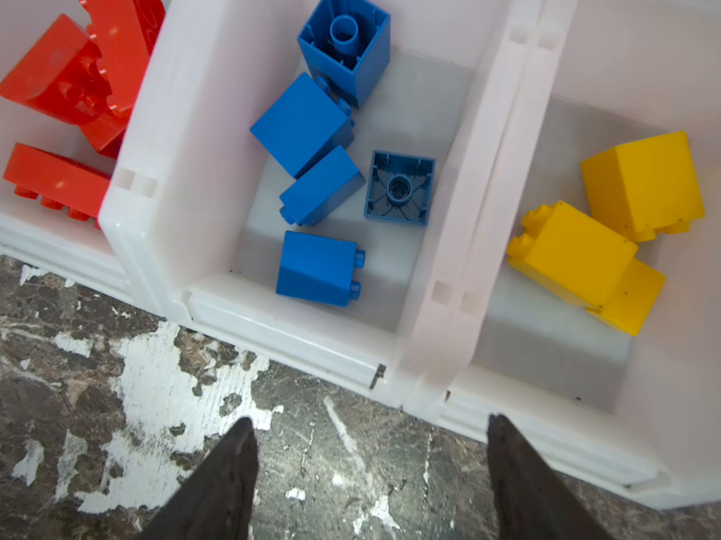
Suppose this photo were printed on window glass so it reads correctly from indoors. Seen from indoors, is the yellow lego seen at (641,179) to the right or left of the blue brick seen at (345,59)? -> Right
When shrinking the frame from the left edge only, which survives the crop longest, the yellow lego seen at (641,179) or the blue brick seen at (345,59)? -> The yellow lego
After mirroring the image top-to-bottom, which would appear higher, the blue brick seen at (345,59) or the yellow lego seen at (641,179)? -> The yellow lego
